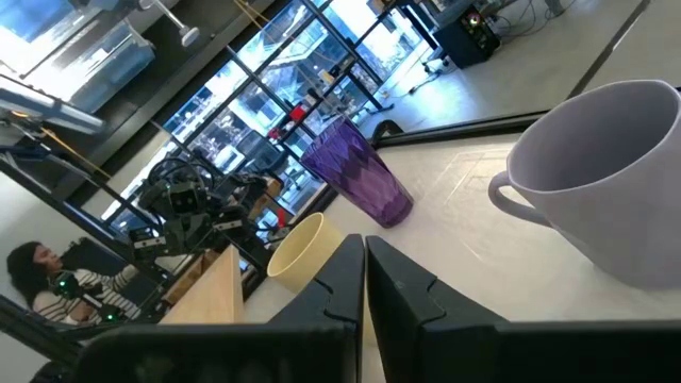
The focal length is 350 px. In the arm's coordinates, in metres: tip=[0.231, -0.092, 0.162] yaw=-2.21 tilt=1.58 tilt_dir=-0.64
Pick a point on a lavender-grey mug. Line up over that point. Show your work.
Lavender-grey mug: pixel (607, 181)
Going straight down, the gripper lands: below the image
Offset right in the image ≈ 0.087 m
Offset up in the image ≈ 0.054 m
Image right, in the arm's axes = (cos(yaw), sin(yaw)) = (cos(-2.21), sin(-2.21)) = (-0.597, -0.803)
Image up, in the arm's axes = (-sin(yaw), cos(yaw)) = (0.803, -0.597)
Move = offset right × image right + offset up × image up = 0.087 × (-0.597, -0.803) + 0.054 × (0.803, -0.597) = (-0.009, -0.102) m
Goal = tip + move = (0.231, -0.092) + (-0.009, -0.102) = (0.222, -0.194) m
Length of the move = √((-0.009)² + (-0.102)²) = 0.102 m
Lined up before the move (within 0.02 m)? 0.102 ≥ 0.02, so no
